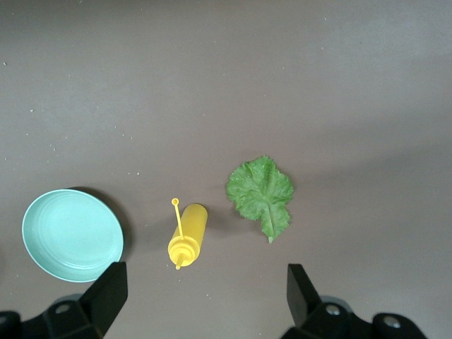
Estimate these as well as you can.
The lettuce leaf near column 259, row 190 is the destination. Which way should the yellow squeeze bottle near column 184, row 246 be pushed: left or right?
(A) left (B) right
(B) right
For moving the yellow squeeze bottle near column 184, row 246 to the lettuce leaf near column 259, row 190, state the direction in the image: up or down.
(A) down (B) up
(B) up
